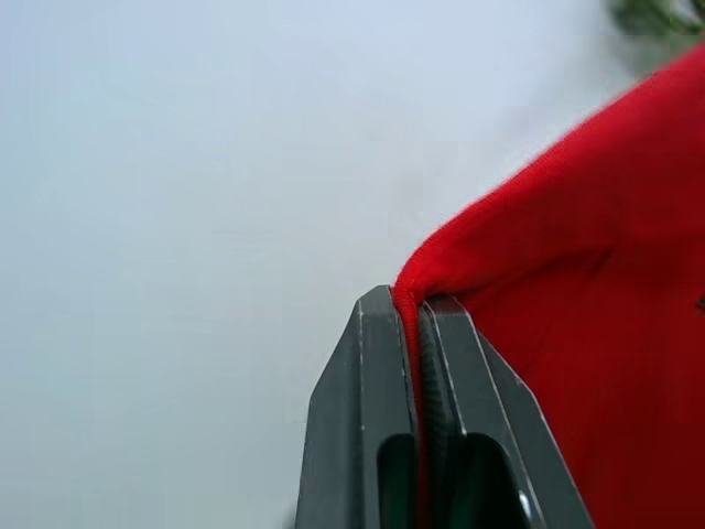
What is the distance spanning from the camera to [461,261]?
0.09 meters

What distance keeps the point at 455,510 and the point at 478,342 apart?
0.085ft

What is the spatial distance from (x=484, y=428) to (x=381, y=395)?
0.049ft

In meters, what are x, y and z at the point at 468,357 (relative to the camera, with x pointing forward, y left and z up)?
(0.070, -0.019, -0.015)

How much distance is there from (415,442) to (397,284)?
34mm

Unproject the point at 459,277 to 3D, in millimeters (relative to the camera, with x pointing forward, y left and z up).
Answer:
(92, -23, -3)

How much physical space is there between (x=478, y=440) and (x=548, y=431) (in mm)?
11

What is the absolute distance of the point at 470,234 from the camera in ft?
0.30

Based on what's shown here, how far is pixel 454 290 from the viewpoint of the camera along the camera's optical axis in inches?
3.58

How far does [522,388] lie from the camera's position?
67 millimetres

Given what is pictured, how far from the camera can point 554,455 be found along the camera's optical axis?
0.197 feet

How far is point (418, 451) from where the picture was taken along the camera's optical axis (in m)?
0.06

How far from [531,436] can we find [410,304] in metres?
0.03

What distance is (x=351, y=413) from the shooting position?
0.205ft

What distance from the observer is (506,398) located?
65 millimetres

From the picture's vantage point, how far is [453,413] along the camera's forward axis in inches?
2.47

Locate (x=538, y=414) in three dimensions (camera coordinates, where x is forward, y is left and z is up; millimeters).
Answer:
(64, -27, -22)
